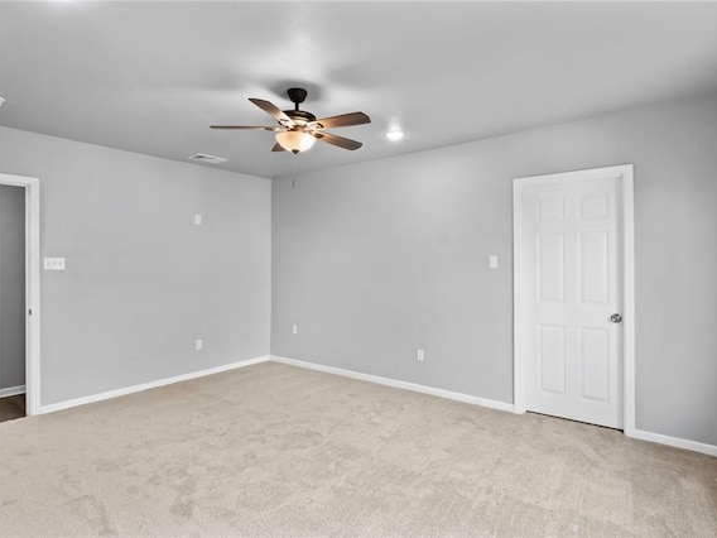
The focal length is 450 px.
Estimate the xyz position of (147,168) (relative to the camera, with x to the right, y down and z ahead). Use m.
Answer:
(-2.28, -1.08, 4.88)

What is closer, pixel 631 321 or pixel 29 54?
pixel 29 54

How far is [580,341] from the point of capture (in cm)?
369

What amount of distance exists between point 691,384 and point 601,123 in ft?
6.83

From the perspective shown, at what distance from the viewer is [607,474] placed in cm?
278

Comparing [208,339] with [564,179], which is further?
[208,339]

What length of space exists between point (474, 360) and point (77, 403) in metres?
3.81

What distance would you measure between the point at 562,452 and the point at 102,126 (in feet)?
14.7

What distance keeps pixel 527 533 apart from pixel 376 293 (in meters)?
3.10

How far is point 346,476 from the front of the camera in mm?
2812

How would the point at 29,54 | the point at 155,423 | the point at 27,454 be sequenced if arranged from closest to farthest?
1. the point at 29,54
2. the point at 27,454
3. the point at 155,423

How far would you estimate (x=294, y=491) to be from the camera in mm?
2627

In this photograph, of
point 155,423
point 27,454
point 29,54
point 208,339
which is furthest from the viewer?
point 208,339

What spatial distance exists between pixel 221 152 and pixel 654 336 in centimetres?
429

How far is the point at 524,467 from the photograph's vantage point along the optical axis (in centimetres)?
289

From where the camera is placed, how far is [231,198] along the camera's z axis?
571 centimetres

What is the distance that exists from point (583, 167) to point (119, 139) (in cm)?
416

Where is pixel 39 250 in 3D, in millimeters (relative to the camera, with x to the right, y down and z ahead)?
(-2877, -165, 4109)

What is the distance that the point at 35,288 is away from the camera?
4.09 m

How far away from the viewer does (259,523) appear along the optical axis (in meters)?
2.32

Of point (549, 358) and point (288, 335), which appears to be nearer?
point (549, 358)

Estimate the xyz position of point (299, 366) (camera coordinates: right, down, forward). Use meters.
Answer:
(-0.75, 1.26, 5.74)

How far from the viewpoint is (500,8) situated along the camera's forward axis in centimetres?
206
